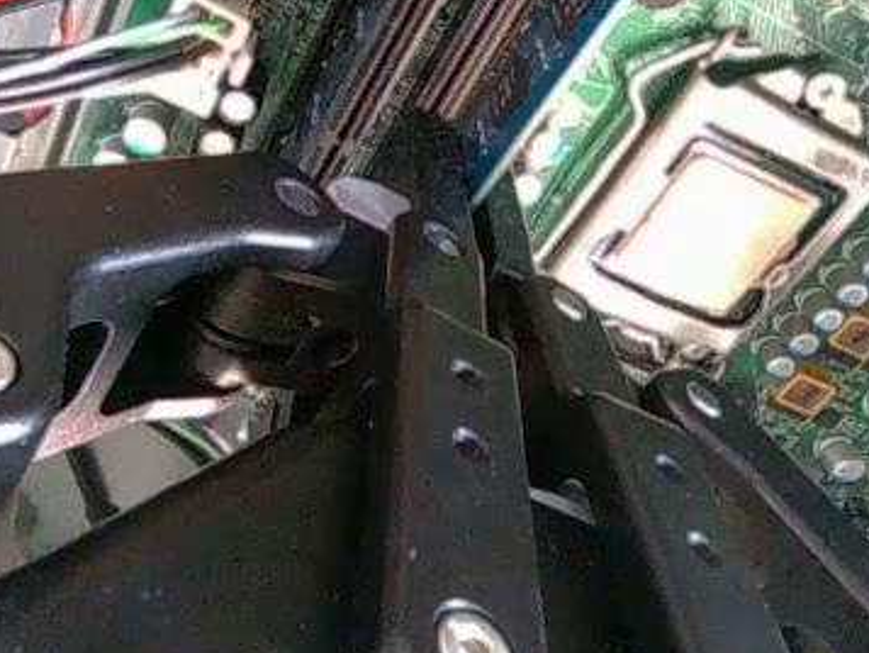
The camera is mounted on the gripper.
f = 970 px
Prompt: Is the motherboard at pixel (794, 57) more or less of a hazard to an arm working on the left side of the view than to one on the right? Return JSON.
Response: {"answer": "less"}

Prompt: With sorted(objs, key=lambda o: -o.x), would the motherboard at pixel (794, 57) appear after or before a detection at the image's centre column? Return JSON.
Response: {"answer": "before"}

